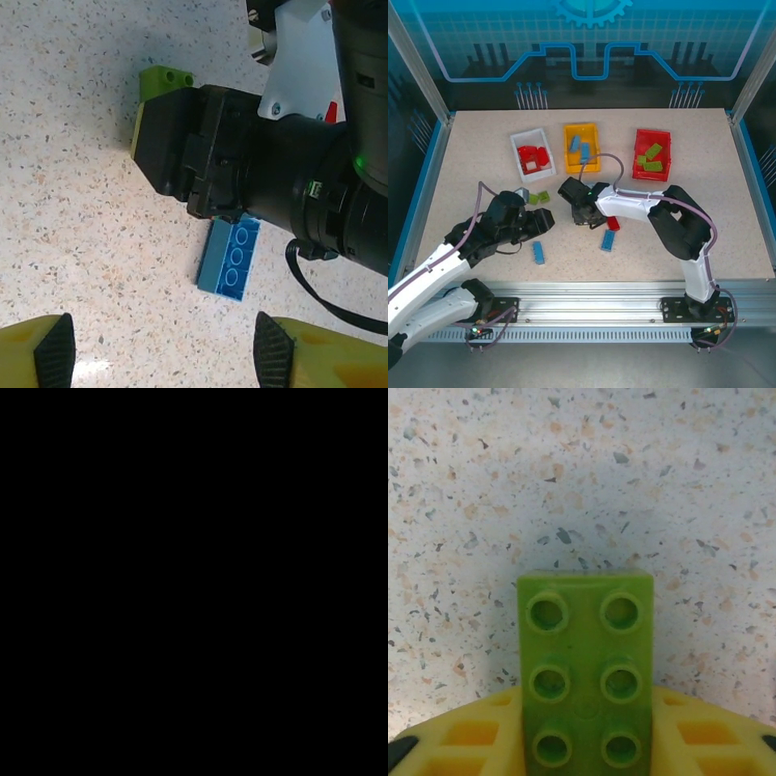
Along the gripper's pointing direction, the blue lego at (232, 256) lies ahead of the fingertips by 185 mm.
Compared with the fingertips, the blue lego at (232, 256) sits off to the side by 51 mm right.
